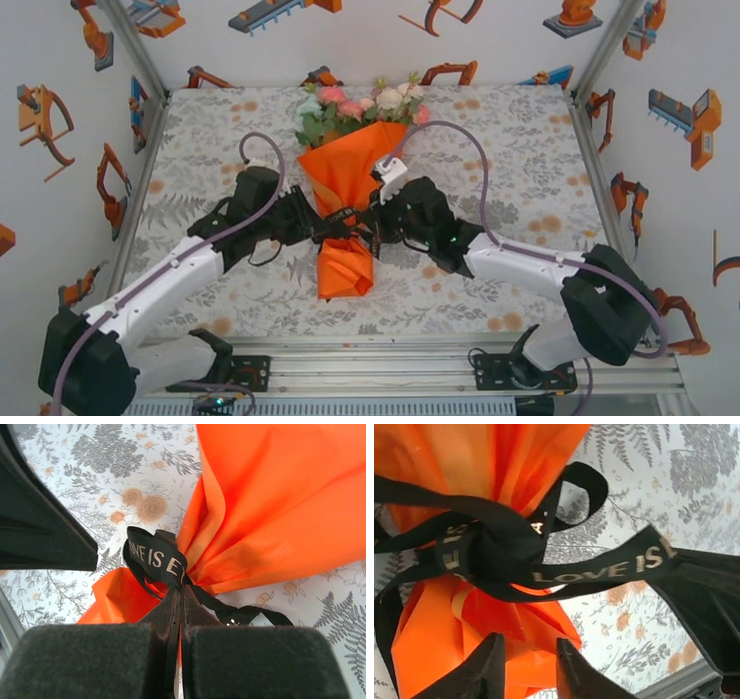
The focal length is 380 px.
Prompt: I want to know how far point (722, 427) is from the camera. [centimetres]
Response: approx. 48.1cm

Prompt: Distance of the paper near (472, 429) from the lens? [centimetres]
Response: approx. 19.7cm

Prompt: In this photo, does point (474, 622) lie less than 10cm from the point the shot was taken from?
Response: no

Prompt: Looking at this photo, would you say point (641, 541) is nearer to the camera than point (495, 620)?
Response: yes

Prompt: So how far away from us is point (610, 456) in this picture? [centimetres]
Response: approx. 35.6cm

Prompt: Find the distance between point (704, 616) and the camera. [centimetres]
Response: approx. 19.1cm

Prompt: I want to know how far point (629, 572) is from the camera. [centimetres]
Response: approx. 15.6cm

